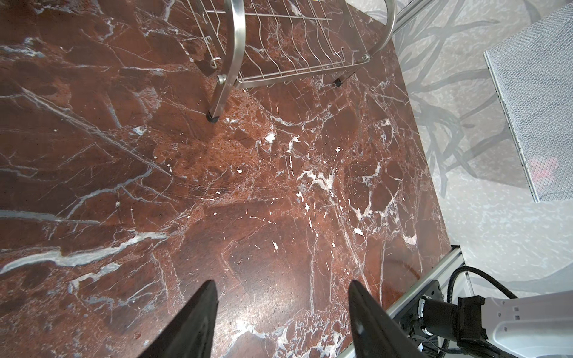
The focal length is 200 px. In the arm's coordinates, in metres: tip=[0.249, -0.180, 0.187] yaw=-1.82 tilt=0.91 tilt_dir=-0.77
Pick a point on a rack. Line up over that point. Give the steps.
Rack: at (271, 41)
Going straight down, the gripper lands at: (201, 264)
Error right in the picture ≈ 0.083 m
Error up in the picture ≈ 0.358 m
Picture right, in the arm's axes = (cos(yaw), sin(yaw)) = (cos(-1.82), sin(-1.82)) = (-0.247, -0.969)
Picture up, in the arm's axes = (-sin(yaw), cos(yaw)) = (0.969, -0.247)
Move = error right · picture right + error up · picture up = 0.083 · (-0.247, -0.969) + 0.358 · (0.969, -0.247) = (0.326, -0.169) m
Goal = tip + move = (0.249, -0.180) + (0.326, -0.169) = (0.575, -0.349) m
Distance to move = √(0.326² + (-0.169)²) = 0.367 m
Lined up before moving (within 0.02 m)? 0.367 ≥ 0.02, so no
